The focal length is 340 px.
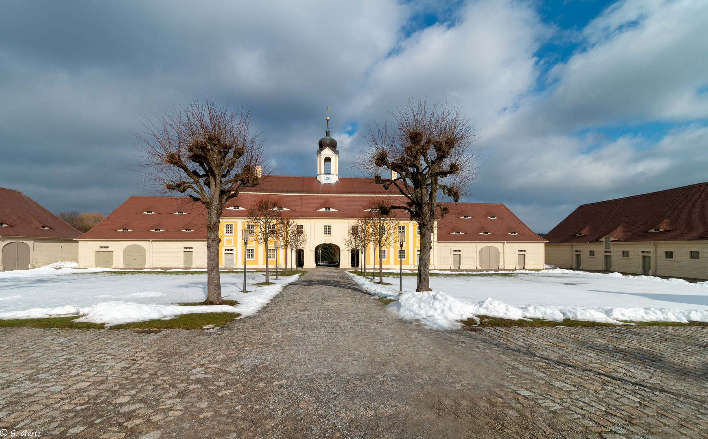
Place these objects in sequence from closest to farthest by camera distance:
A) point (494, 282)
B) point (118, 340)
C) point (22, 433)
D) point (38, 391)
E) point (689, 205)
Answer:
point (22, 433) < point (38, 391) < point (118, 340) < point (494, 282) < point (689, 205)

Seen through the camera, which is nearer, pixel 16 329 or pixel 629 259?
pixel 16 329

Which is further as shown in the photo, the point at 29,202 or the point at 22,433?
the point at 29,202

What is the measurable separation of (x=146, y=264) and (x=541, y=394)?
42.0m

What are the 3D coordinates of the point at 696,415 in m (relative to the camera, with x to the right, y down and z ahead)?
(4.21, 2.41, 4.17)

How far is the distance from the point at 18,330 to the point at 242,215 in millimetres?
32589

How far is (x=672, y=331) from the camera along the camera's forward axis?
898cm

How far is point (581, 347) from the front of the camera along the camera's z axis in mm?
7215

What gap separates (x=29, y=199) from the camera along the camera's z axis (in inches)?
1563

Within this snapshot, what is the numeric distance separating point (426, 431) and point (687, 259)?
38.2 m

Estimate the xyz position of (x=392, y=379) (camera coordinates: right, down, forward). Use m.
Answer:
(0.59, 2.49, 5.27)

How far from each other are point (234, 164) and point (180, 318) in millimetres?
6073

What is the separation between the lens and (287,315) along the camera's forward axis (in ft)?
35.0

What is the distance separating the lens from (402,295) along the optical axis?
12594mm

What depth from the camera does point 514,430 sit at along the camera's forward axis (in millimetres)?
3771

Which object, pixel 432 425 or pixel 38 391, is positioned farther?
pixel 38 391

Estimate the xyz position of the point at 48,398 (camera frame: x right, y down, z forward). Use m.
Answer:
(-4.02, 2.36, 4.47)

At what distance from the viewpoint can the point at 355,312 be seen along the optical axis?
439 inches

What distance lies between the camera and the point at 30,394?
15.1 ft

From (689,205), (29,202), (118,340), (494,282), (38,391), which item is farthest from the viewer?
(29,202)

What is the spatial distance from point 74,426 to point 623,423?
245 inches

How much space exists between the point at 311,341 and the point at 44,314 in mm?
8486

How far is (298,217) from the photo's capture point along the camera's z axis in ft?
133
